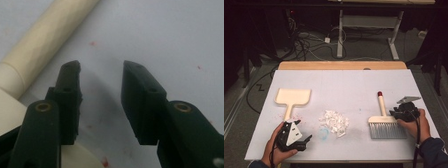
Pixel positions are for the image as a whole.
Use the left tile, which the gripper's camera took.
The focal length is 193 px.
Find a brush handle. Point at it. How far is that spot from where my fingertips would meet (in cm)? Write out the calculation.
Where the fingertips would meet: at (100, 82), depth ≈ 11.2 cm
Brush handle: at (58, 22), depth ≈ 11.8 cm
Forward = object depth - fingertip depth = 11.8 - 11.2 = 0.6 cm
Right of the fingertips ≈ -2.6 cm
Down from the fingertips ≈ -3.7 cm
Straight-line distance = sqrt(forward^2 + right^2 + down^2) = sqrt(0.6^2 + (-2.6)^2 + (-3.7)^2) = 4.6 cm
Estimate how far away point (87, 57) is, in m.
0.125
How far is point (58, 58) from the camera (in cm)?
12.3
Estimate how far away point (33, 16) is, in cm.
13.3
